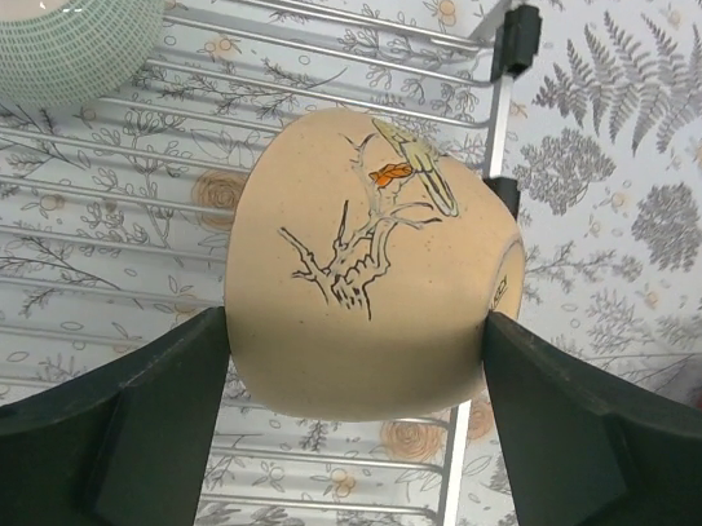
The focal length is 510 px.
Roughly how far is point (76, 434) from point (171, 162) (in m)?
0.248

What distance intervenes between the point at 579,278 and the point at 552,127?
103 mm

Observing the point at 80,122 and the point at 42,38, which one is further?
the point at 80,122

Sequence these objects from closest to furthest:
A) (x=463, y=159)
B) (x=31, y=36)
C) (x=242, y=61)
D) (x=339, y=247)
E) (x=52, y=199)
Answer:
(x=339, y=247) < (x=31, y=36) < (x=52, y=199) < (x=242, y=61) < (x=463, y=159)

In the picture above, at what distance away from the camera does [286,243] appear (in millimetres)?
135

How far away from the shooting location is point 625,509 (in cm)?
6.8

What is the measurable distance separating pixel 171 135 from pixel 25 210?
0.090 m

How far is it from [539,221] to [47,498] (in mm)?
319

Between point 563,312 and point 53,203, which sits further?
point 563,312

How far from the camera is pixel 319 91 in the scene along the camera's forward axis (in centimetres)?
31.1

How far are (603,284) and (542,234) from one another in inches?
2.19

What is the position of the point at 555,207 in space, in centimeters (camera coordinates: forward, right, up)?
(33.4, 13.6, 3.7)

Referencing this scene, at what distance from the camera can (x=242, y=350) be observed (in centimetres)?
14.2

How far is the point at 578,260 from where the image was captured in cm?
33.6

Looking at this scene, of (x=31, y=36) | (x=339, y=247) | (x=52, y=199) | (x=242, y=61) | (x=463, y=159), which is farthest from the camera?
(x=463, y=159)

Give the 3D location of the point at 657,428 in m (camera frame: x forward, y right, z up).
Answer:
(0.065, 0.040, -0.022)

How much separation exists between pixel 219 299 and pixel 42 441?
0.780 feet

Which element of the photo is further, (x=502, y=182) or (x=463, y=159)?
(x=463, y=159)

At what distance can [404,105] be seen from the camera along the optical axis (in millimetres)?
320

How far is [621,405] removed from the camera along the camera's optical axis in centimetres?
7.9

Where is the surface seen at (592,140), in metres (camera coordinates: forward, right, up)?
(0.341, 0.165, 0.084)

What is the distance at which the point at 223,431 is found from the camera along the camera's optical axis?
0.294 metres

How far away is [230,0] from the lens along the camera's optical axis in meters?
0.305
